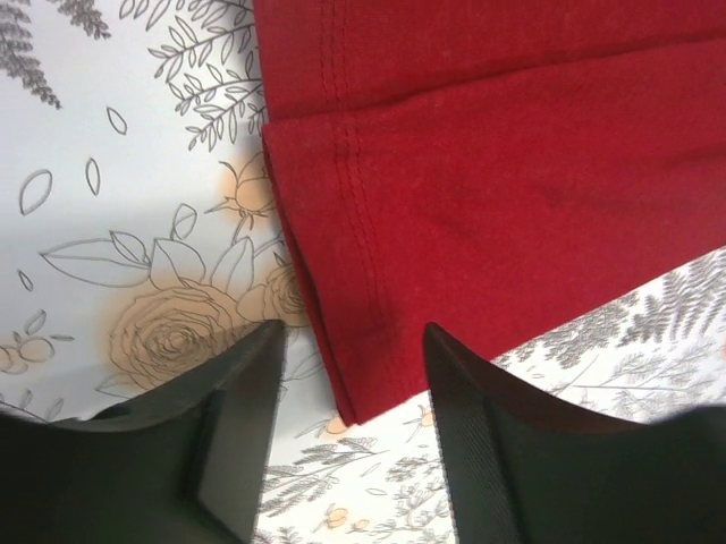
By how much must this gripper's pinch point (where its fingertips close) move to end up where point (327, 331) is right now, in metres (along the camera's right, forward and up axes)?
(-0.008, 0.002, -0.001)

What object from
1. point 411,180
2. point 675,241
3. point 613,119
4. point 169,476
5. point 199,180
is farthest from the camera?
point 675,241

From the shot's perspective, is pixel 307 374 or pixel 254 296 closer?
pixel 254 296

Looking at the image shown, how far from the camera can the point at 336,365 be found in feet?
0.524

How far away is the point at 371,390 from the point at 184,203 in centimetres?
9.6

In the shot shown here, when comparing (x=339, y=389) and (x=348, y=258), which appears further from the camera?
(x=339, y=389)

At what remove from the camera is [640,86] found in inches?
6.38

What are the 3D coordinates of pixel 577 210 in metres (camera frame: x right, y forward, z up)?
(0.090, 0.177, 0.026)

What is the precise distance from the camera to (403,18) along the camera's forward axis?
12.0 centimetres

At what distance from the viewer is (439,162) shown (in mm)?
142

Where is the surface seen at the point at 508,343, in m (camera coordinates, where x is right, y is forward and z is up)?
(0.068, 0.194, -0.030)

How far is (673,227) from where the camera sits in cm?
20.7

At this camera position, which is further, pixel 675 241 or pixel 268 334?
pixel 675 241

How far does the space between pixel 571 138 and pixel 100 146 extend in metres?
0.151

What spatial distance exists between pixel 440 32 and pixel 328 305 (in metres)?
0.088

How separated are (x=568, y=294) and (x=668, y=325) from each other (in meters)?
0.108

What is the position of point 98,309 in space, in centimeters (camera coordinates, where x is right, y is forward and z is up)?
(-7.2, 12.5, -1.0)

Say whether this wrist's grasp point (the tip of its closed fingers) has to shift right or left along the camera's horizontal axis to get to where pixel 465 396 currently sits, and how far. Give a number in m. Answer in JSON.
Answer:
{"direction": "right", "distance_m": 0.024}

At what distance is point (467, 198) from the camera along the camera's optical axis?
152mm

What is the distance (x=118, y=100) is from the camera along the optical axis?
0.104 meters

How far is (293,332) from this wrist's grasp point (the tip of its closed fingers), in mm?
20

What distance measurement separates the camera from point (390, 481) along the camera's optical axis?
8.56 inches

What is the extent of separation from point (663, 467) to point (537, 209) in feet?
0.473

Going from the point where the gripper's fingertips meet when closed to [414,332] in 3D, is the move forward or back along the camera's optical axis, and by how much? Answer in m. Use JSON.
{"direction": "forward", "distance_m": 0.020}

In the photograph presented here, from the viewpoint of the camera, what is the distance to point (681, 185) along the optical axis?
0.196 m

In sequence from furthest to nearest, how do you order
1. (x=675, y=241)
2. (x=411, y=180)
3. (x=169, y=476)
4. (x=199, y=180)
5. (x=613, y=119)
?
(x=675, y=241) → (x=613, y=119) → (x=411, y=180) → (x=199, y=180) → (x=169, y=476)

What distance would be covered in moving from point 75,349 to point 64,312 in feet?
0.042
